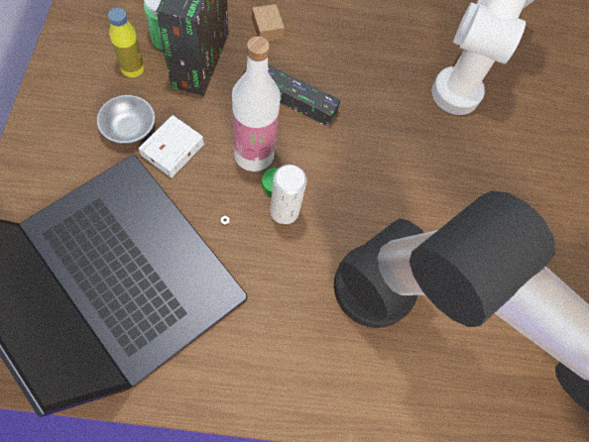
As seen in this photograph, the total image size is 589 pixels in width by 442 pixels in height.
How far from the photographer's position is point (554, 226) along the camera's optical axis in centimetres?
101.5

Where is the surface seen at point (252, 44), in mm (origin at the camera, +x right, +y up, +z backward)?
(-58, 245, -741)

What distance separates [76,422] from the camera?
136.1cm

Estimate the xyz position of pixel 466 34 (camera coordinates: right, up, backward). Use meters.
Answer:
(0.305, 0.331, -0.951)

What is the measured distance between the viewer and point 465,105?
1.06 m

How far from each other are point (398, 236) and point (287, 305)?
0.23 m

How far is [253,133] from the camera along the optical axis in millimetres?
881

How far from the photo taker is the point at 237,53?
1105mm

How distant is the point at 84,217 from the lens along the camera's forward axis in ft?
3.04

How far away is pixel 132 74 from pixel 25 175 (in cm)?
27.9

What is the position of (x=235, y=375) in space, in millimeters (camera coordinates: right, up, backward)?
(-95, -247, -860)

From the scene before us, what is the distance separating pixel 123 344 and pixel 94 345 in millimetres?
44

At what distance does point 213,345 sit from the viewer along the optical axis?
87.5 centimetres

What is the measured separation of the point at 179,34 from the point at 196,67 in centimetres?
8.3

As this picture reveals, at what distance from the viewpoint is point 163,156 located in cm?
96.6

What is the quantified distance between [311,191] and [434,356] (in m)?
0.36

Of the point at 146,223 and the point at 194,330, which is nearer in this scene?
the point at 194,330

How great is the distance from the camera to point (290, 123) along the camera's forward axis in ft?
3.45

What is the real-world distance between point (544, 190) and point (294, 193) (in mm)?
523

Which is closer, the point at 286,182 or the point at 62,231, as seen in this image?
the point at 286,182
